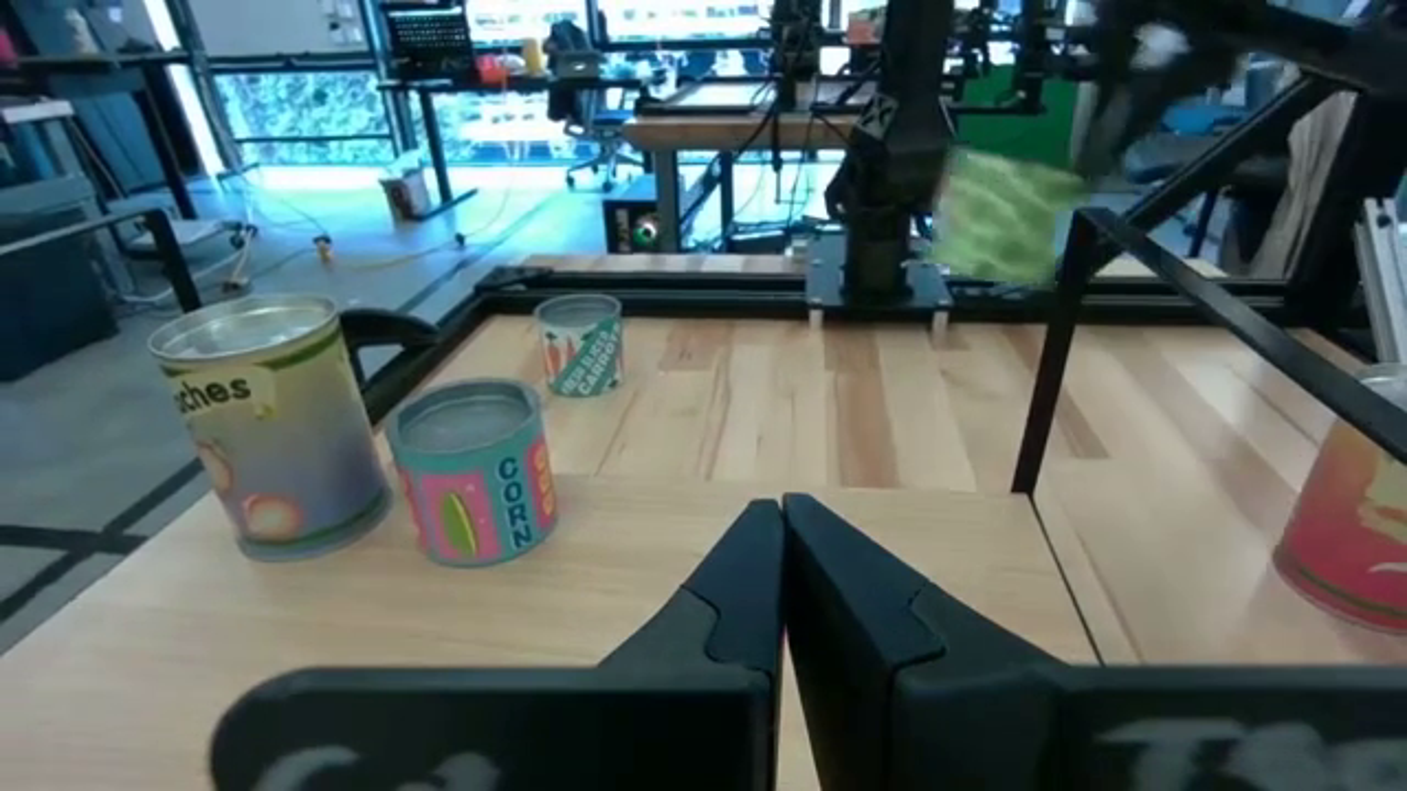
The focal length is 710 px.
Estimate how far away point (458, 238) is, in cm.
353.7
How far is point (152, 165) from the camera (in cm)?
337.4
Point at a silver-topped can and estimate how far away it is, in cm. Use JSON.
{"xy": [251, 352], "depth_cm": 26.5}
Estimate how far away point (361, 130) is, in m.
3.863
